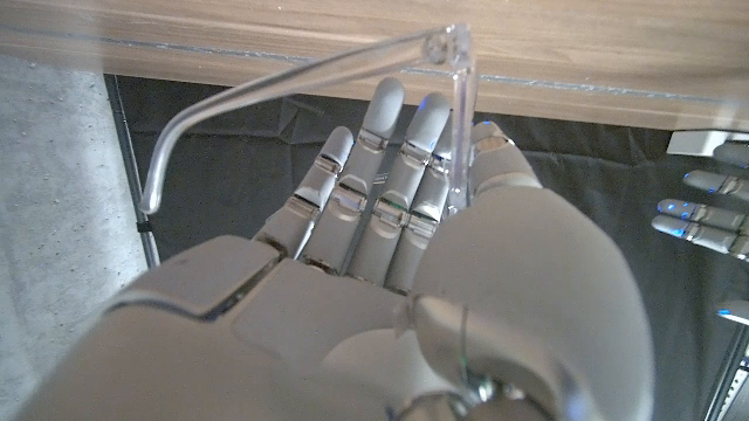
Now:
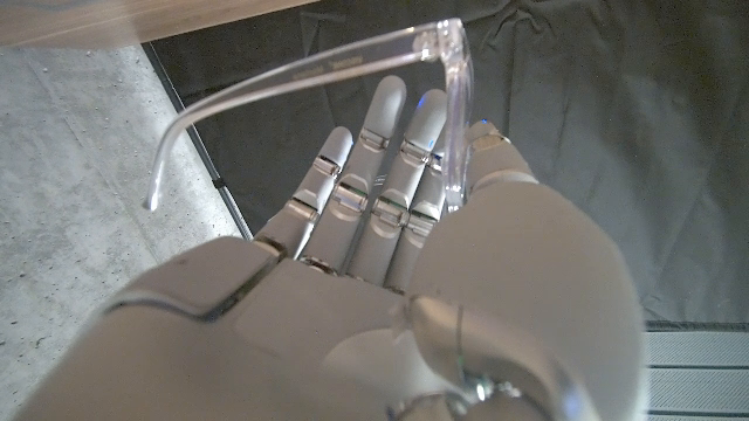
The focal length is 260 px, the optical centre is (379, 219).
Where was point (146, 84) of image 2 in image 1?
[93, 109]
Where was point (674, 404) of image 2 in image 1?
out of view
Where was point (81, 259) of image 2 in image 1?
out of view
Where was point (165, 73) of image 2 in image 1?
[121, 105]
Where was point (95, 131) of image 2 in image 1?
[0, 143]
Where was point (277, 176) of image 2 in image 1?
[218, 232]
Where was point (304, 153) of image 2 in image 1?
[255, 217]
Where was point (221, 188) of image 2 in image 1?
[145, 233]
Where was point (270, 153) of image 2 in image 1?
[217, 209]
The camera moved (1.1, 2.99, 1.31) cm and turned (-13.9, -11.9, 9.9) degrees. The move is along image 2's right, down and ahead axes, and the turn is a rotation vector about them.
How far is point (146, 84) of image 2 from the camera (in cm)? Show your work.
In image 1: (93, 109)
Lens distortion: small, but non-square pixels can throw off triangulation
Depth by eye ≈ 60.7 cm
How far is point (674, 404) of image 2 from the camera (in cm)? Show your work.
In image 1: out of view, so can't triangulate
Depth by eye ≈ 124.3 cm
